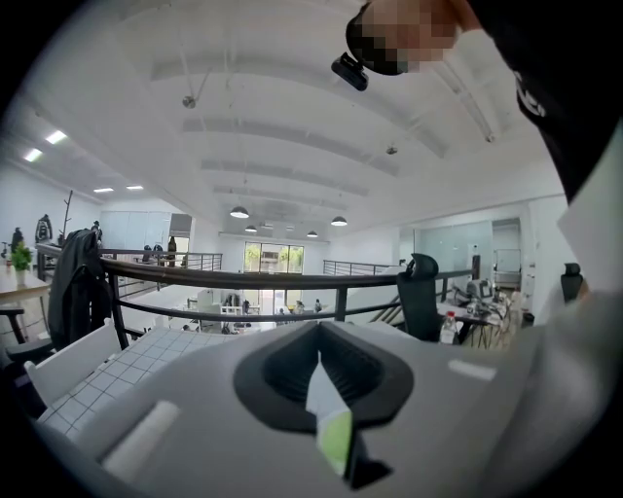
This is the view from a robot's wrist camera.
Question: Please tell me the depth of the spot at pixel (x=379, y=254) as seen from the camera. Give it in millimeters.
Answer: 4591 mm

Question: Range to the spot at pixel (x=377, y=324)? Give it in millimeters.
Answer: 758 mm

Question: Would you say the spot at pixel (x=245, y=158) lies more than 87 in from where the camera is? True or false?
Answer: true

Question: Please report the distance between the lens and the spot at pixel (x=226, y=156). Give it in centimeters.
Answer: 309.0 cm

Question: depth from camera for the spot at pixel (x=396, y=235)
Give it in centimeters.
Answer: 422.2 cm

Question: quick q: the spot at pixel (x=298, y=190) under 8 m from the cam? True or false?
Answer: true

